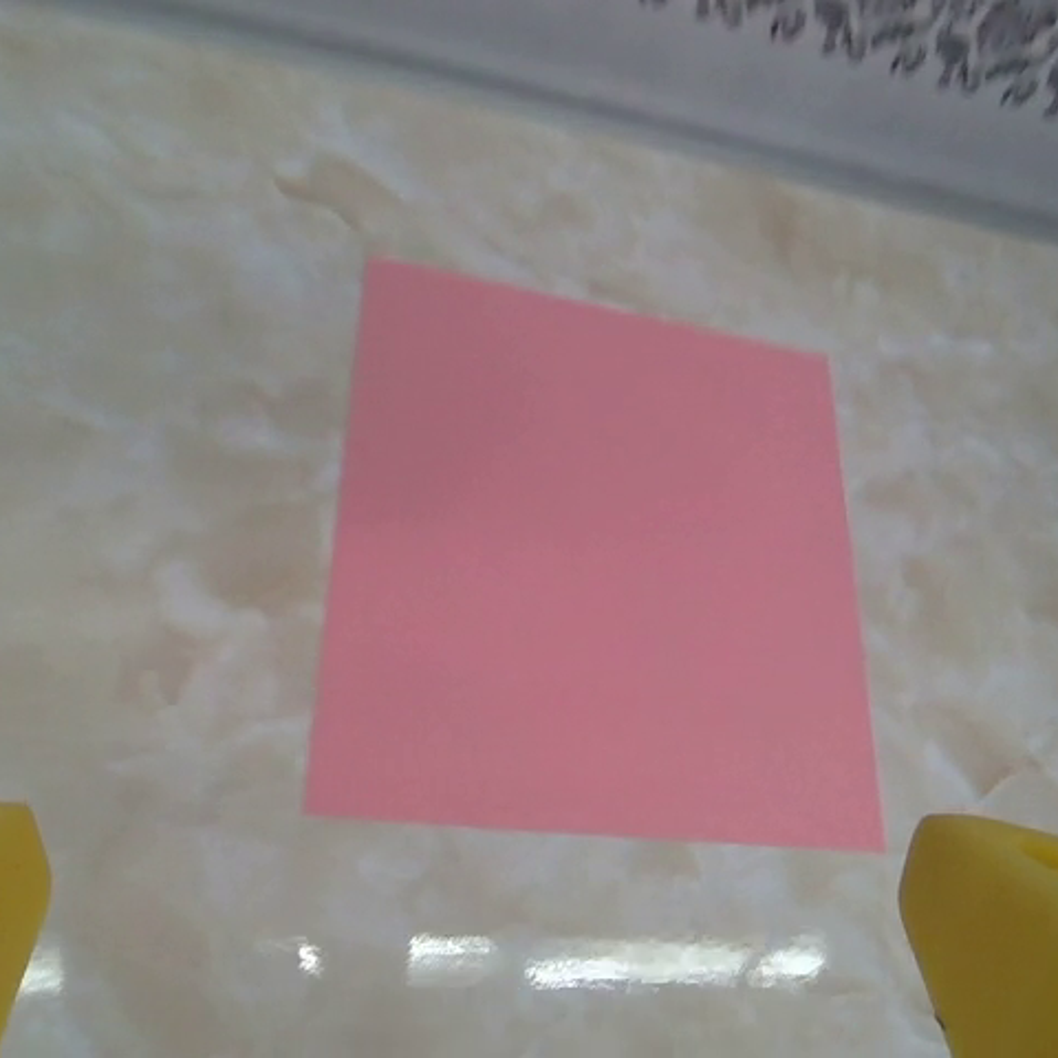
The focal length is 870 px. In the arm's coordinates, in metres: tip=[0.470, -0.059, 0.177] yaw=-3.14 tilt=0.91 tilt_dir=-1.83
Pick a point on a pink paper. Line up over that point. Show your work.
Pink paper: pixel (594, 618)
Where the gripper would land: (282, 889)
Gap right in the image ≈ 0.091 m
Gap up in the image ≈ 0.083 m
Image right, in the arm's axes = (cos(yaw), sin(yaw)) = (cos(-3.14), sin(-3.14)) = (-1.000, -0.002)
Image up, in the arm's axes = (-sin(yaw), cos(yaw)) = (0.002, -1.000)
Move = gap right · image right + gap up · image up = 0.091 · (-1.000, -0.002) + 0.083 · (0.002, -1.000) = (-0.091, -0.083) m
New position = tip + move = (0.470, -0.059) + (-0.091, -0.083) = (0.379, -0.142) m
Distance to move = √((-0.091)² + (-0.083)²) = 0.123 m
Lined up to begin with (within 0.02 m)? 0.123 ≥ 0.02, so no
